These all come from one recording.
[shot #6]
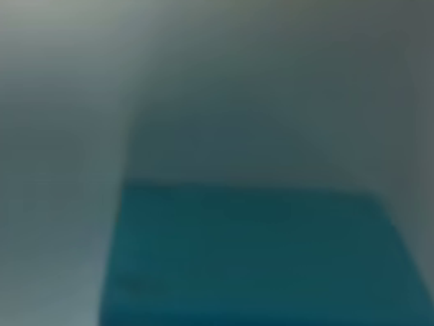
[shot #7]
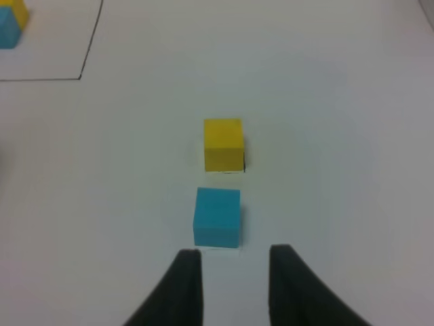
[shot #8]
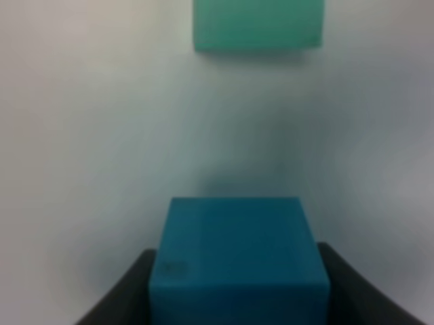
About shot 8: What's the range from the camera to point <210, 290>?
10.6 cm.

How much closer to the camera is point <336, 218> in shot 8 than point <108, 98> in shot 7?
32.6 cm.

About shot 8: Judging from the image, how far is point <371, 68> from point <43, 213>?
15.2 cm.

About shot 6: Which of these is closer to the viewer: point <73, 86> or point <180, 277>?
Point <180, 277>.

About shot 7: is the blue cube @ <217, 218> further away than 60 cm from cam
No.

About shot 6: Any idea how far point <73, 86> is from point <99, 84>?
0.4 cm.

